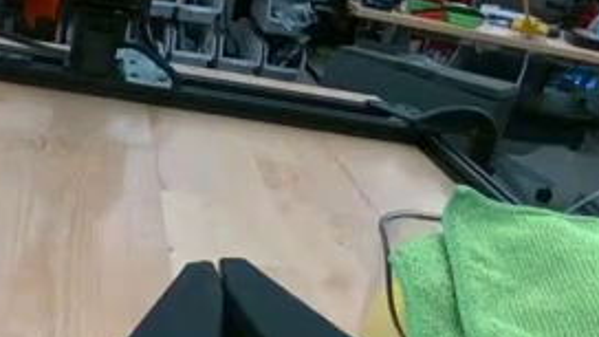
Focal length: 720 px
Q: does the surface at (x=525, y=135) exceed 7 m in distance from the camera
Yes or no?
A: No
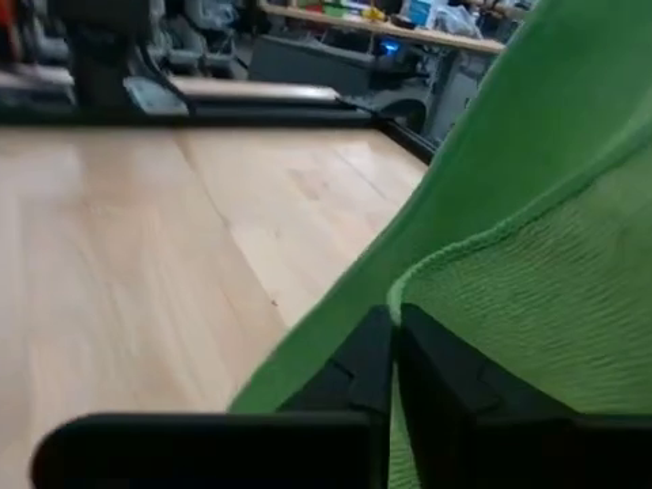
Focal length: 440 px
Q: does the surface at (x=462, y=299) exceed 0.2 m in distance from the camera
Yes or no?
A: No
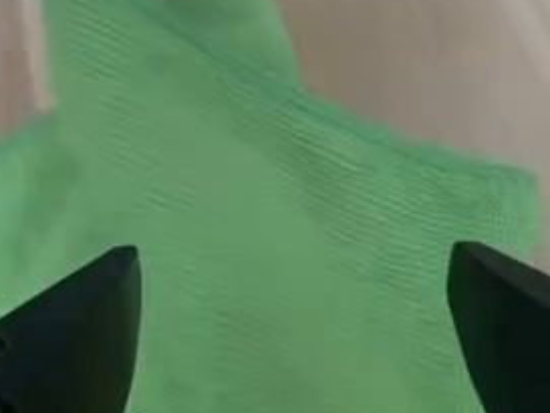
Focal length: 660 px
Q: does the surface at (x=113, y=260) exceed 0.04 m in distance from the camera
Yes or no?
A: Yes
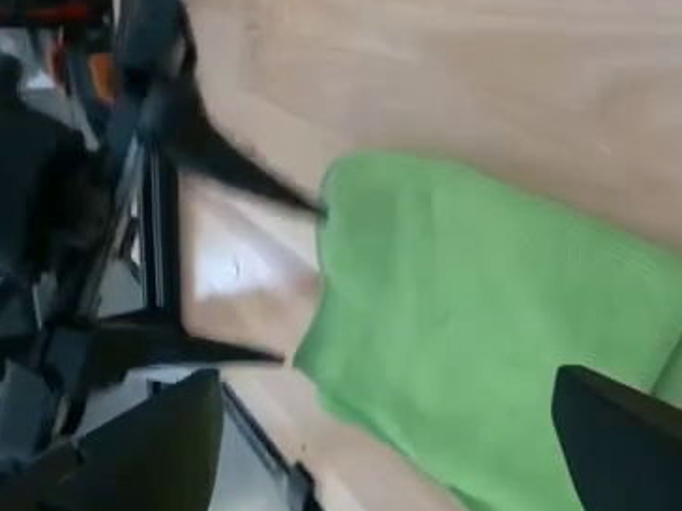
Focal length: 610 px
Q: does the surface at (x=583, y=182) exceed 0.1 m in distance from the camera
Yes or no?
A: Yes
